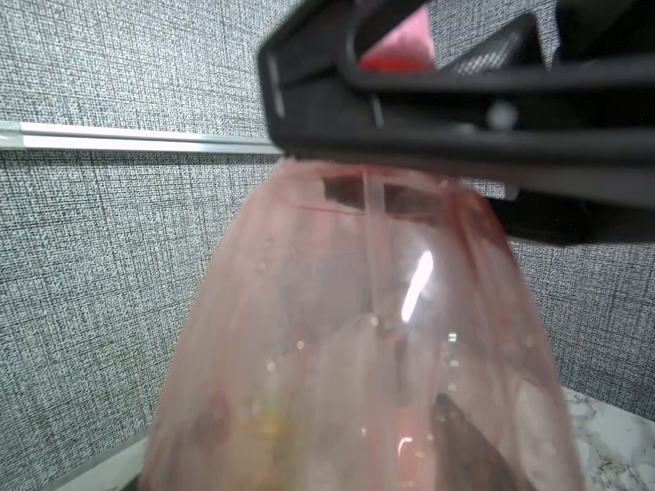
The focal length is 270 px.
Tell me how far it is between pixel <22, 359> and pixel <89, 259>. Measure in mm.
About 149 mm

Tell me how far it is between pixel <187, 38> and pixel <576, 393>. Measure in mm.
About 902 mm

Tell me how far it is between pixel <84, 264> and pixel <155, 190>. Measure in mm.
About 145 mm

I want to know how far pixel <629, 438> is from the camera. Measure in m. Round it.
About 0.42 m

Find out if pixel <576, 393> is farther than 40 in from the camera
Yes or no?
No

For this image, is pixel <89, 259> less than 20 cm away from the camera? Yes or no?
No

